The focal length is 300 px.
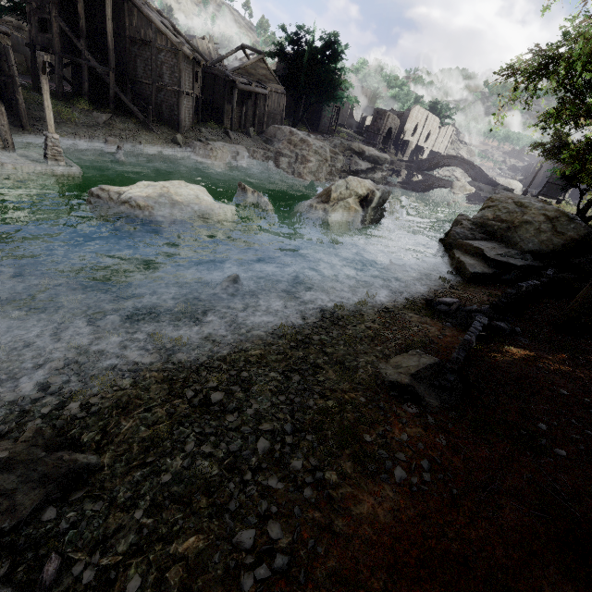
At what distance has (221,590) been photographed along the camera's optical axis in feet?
9.84

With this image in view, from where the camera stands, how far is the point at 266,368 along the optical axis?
6426 mm

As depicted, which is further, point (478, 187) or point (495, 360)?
point (478, 187)

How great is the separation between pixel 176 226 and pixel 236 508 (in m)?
12.6

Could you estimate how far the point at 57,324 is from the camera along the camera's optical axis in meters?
7.42

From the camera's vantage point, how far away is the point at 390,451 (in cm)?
457

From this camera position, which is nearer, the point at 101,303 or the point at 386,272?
the point at 101,303

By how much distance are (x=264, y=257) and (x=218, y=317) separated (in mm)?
6142

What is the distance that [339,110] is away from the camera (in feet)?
180

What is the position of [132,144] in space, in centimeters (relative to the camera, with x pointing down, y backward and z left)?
(-1236, -2419, 1334)

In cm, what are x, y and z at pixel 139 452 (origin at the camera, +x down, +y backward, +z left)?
(233, -439, 233)

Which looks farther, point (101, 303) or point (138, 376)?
point (101, 303)

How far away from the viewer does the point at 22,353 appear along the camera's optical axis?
6.32 m

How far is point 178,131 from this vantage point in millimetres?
28781

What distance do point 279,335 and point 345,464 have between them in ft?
12.8

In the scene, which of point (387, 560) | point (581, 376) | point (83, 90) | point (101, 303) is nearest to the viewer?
point (387, 560)

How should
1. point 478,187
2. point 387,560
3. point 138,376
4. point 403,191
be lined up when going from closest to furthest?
point 387,560 < point 138,376 < point 403,191 < point 478,187

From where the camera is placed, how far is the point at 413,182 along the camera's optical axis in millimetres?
48250

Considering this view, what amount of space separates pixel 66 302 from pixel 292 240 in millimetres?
11349

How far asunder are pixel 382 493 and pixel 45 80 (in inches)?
871

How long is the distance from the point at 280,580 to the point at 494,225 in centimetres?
1975

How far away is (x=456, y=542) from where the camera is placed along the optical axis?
347cm

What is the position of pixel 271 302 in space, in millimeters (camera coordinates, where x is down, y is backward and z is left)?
(226, -9656, 800)
